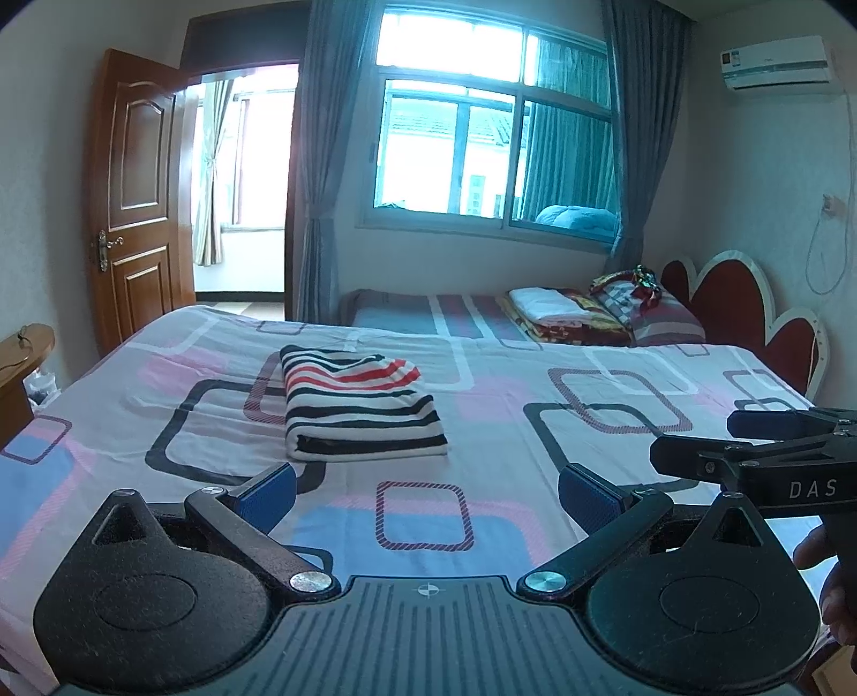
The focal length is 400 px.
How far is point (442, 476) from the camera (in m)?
0.526
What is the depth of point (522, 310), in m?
1.975
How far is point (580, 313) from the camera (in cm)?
180.4
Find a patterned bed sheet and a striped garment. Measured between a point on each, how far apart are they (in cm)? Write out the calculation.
Patterned bed sheet: pixel (182, 409), depth ≈ 54.9 cm
Striped garment: pixel (352, 407), depth ≈ 56.7 cm
Gap across the image ≈ 28.0 cm
Depth gap = 56.7 - 54.9 = 1.8 cm
Total distance = √(gap across the image² + depth gap²) = √(28.0² + 1.8²) = 28.1 cm
